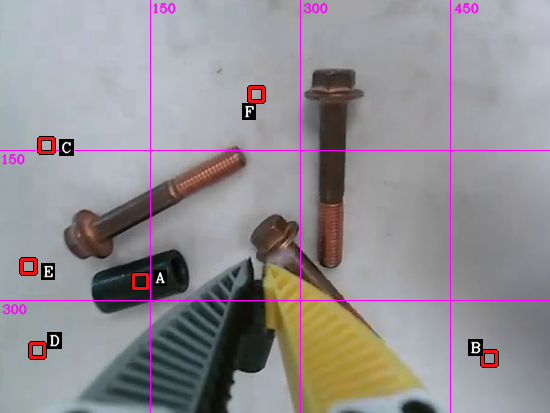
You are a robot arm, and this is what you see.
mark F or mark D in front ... mark F
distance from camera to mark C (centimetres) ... 18
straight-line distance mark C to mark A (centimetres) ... 7
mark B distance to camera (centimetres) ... 18
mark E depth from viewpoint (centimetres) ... 19
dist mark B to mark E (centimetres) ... 21
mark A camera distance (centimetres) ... 17
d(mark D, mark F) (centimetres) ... 16
